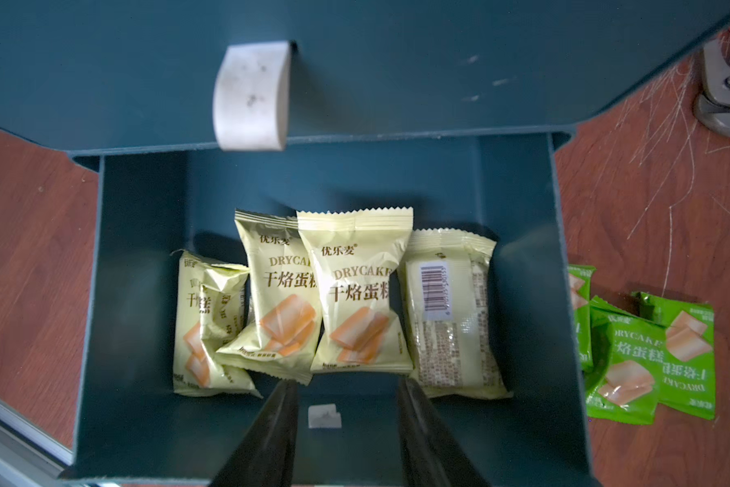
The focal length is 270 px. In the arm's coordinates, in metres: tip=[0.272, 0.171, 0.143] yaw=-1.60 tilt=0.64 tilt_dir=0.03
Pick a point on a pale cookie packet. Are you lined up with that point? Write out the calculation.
Pale cookie packet: at (355, 242)
Where the gripper would land if lowered straight down: (357, 368)
Offset right in the picture ≈ -0.001 m
Offset up in the picture ≈ 0.056 m
Picture right, in the arm's axes = (cos(yaw), sin(yaw)) = (cos(-1.60), sin(-1.60)) = (-0.029, -1.000)
Picture up, in the arm's axes = (-sin(yaw), cos(yaw)) = (1.000, -0.029)
Move = offset right × picture right + offset up × picture up = -0.001 × (-0.029, -1.000) + 0.056 × (1.000, -0.029) = (0.056, -0.001) m
Target = tip + move = (0.272, 0.171) + (0.056, -0.001) = (0.328, 0.170) m
Length of the move = √(0.056² + (-0.001)²) = 0.056 m
Lined up (within 0.02 m)? 0.056 ≥ 0.02, so no
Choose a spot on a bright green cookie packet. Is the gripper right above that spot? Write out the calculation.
Bright green cookie packet: at (628, 341)
Where the gripper would land if lowered straight down: (357, 368)
Offset right in the picture ≈ 0.189 m
Offset up in the picture ≈ 0.004 m
Picture right, in the arm's axes = (cos(yaw), sin(yaw)) = (cos(-1.60), sin(-1.60)) = (-0.029, -1.000)
Picture up, in the arm's axes = (-sin(yaw), cos(yaw)) = (1.000, -0.029)
Move = offset right × picture right + offset up × picture up = 0.189 × (-0.029, -1.000) + 0.004 × (1.000, -0.029) = (-0.001, -0.189) m
Target = tip + move = (0.272, 0.171) + (-0.001, -0.189) = (0.271, -0.018) m
Length of the move = √((-0.001)² + (-0.189)²) = 0.189 m
Lined up (within 0.02 m)? 0.189 ≥ 0.02, so no
